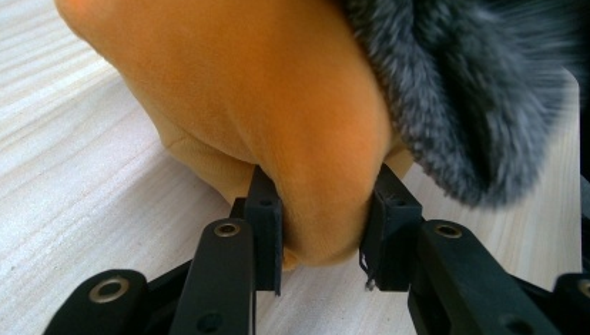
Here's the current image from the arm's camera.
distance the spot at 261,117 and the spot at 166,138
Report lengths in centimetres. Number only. 5.1
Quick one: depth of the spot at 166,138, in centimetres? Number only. 10.6
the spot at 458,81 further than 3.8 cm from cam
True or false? true
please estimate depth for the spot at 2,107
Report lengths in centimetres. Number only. 13.6
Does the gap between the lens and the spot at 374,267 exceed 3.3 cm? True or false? true
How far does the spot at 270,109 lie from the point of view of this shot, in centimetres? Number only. 6.9
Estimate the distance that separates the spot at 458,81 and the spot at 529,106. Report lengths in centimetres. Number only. 1.5
